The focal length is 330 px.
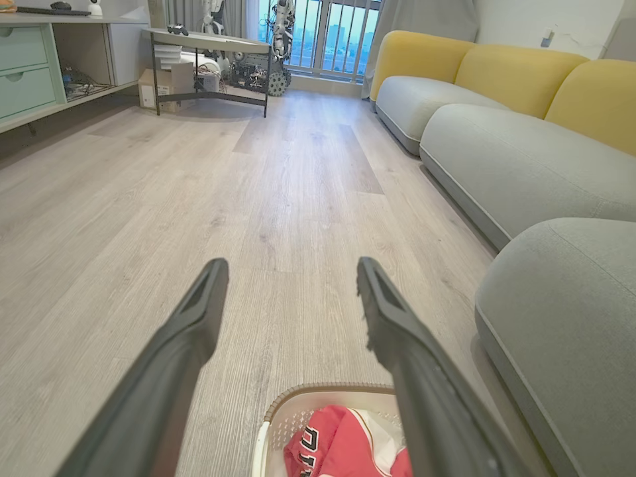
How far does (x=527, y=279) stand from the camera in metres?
0.59

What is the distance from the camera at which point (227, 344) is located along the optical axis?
0.68m

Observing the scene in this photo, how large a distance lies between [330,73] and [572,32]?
2314mm

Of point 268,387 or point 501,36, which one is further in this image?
point 501,36

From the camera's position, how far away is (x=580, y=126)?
148.6 centimetres

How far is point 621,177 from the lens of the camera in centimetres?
87.2

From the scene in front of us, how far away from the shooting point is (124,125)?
173.3 centimetres

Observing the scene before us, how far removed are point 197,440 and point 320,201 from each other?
3.101ft

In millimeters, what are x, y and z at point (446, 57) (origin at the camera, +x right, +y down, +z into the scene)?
(1032, -1462, 2595)

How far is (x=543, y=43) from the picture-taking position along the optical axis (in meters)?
2.16

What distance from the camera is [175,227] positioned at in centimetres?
100.4

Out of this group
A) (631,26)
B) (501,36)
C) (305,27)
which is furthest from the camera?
(305,27)

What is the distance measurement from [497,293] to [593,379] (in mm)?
228

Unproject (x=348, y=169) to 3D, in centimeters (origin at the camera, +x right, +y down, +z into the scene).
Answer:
(15.3, -35.1, 165.1)

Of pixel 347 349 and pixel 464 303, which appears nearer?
pixel 347 349

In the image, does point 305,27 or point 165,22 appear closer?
point 165,22

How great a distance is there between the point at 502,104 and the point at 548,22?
2.415 ft

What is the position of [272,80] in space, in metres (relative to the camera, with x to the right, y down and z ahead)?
(-0.434, -1.499, 2.991)

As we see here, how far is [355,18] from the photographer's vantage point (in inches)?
132.57

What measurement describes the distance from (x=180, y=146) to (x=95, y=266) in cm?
94.5

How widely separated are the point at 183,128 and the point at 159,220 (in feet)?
3.40

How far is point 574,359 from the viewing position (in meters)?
0.48

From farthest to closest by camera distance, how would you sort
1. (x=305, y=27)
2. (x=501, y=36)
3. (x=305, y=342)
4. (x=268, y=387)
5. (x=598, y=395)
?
(x=305, y=27), (x=501, y=36), (x=305, y=342), (x=268, y=387), (x=598, y=395)
